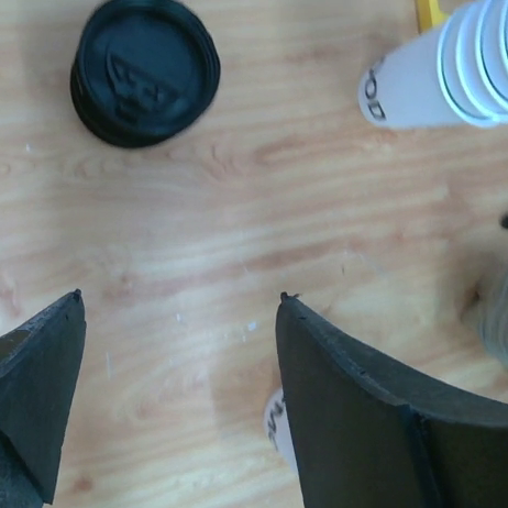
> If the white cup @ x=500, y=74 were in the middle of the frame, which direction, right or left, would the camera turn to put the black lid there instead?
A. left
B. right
A
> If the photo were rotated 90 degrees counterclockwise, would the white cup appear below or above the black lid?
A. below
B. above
B
